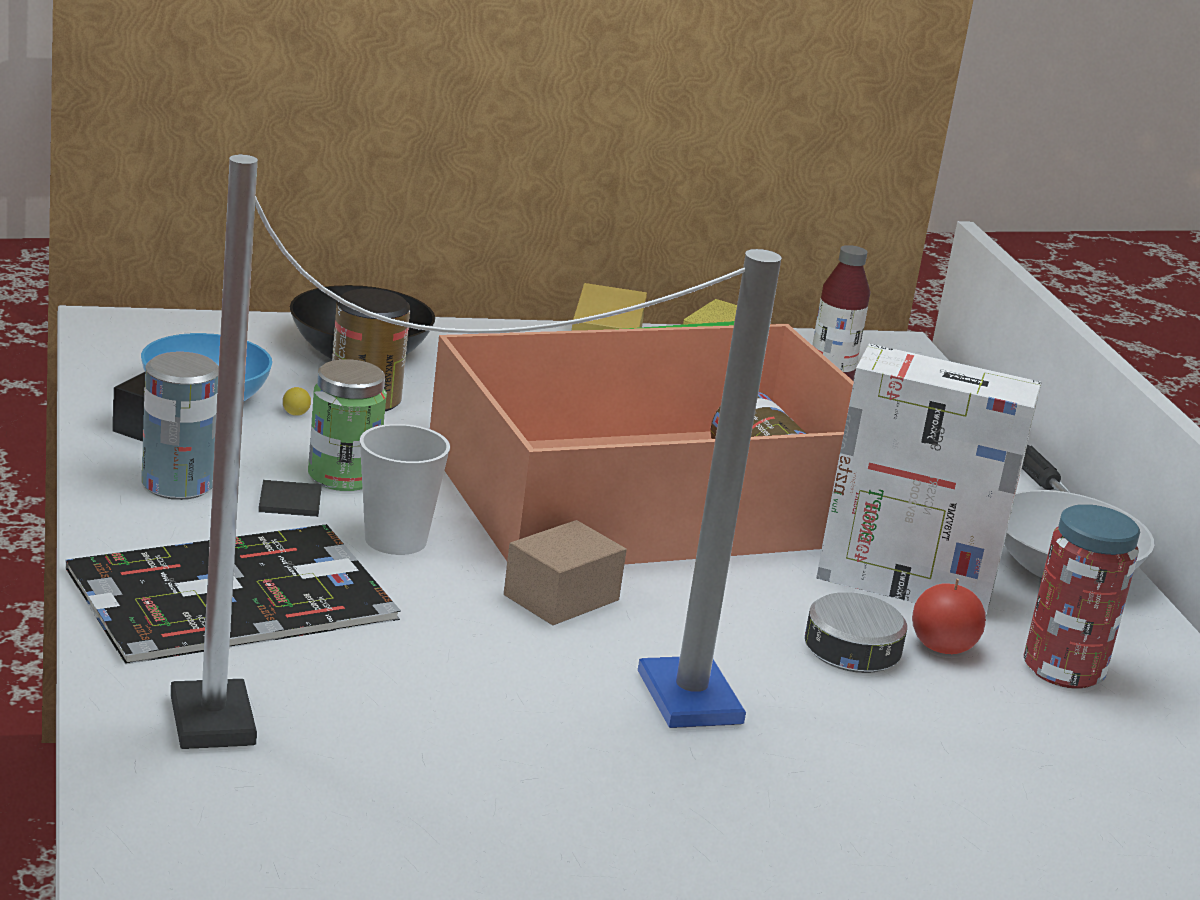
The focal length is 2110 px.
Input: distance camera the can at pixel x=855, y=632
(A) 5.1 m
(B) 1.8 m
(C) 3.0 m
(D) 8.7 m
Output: B
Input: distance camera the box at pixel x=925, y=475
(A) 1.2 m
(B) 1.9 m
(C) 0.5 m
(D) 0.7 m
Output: B
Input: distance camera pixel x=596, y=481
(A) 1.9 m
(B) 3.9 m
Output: A
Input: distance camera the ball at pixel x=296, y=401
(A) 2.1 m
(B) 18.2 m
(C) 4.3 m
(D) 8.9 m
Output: A
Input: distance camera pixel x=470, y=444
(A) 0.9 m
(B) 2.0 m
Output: B
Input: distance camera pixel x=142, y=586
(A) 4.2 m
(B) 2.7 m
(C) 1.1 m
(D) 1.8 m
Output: D
